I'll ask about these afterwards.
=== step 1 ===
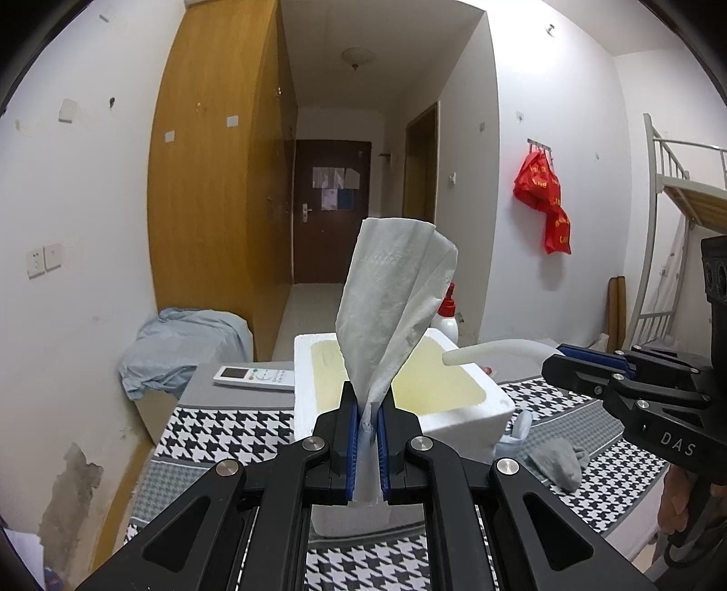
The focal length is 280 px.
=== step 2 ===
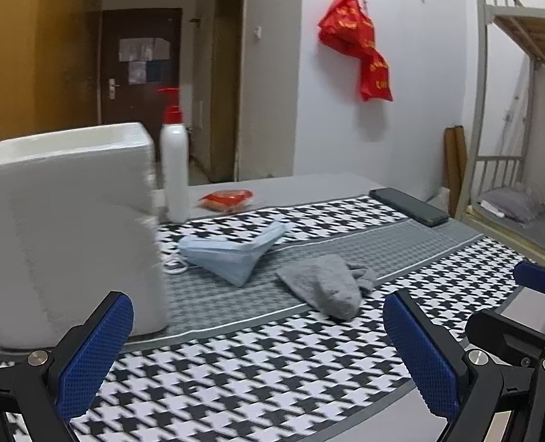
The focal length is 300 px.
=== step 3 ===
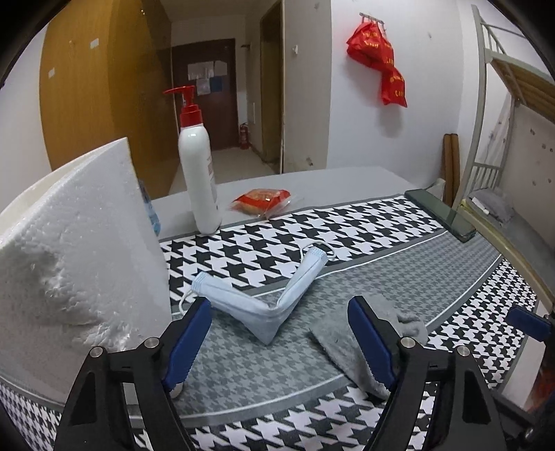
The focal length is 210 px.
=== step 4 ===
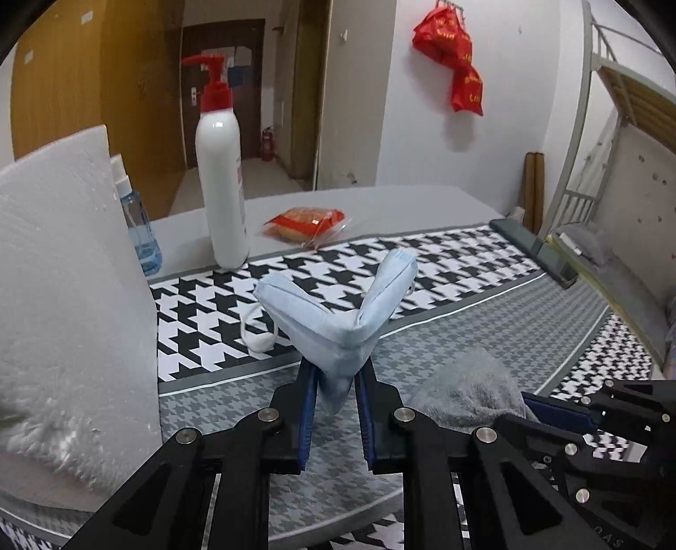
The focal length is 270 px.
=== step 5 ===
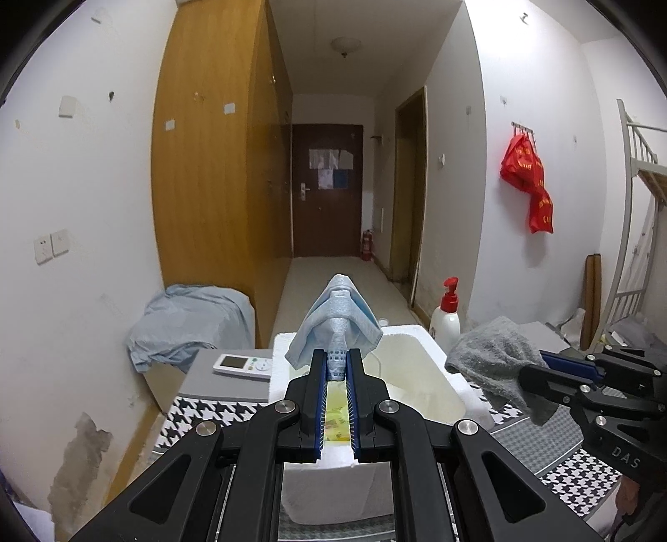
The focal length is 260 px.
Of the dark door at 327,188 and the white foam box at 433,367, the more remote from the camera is the dark door.
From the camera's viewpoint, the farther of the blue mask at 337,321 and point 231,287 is point 231,287.
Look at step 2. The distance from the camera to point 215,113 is 274.7 cm.
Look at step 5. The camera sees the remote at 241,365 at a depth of 44.5 cm.
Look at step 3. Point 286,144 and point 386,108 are 99.8 cm apart.
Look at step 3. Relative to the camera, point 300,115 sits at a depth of 143.2 cm.
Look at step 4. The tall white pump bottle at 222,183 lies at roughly 19.7 cm from the camera.
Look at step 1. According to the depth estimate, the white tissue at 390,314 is 9.8 cm from the camera.
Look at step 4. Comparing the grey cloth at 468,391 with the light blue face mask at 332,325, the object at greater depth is the grey cloth.
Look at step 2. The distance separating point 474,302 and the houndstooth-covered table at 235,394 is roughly 27.9 cm.
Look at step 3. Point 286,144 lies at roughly 186.3 cm from the camera.
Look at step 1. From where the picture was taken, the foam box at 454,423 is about 18.5 cm away.
